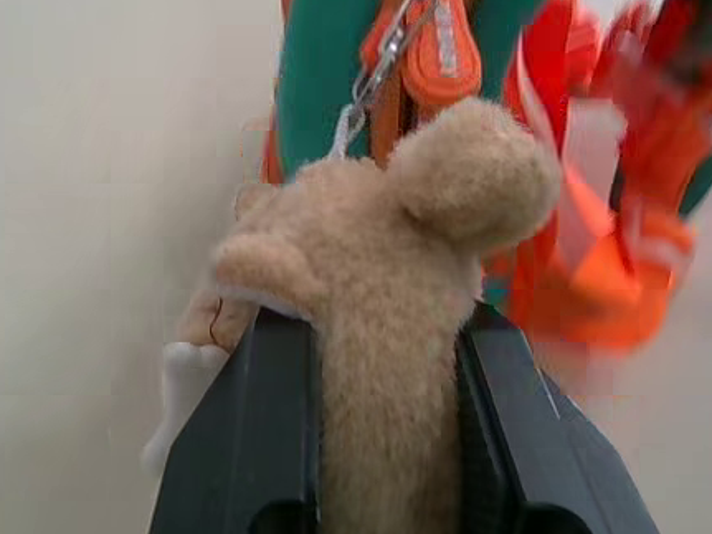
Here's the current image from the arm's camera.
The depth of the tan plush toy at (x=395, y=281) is 79 mm.
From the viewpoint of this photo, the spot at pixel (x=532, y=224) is 82 mm away.
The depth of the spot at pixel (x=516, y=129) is 81 mm.
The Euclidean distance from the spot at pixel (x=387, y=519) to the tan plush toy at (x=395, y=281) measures 27 mm.
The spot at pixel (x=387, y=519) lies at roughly 69 mm from the camera.
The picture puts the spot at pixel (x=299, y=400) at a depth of 65 mm.
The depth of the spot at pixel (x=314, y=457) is 61 mm.
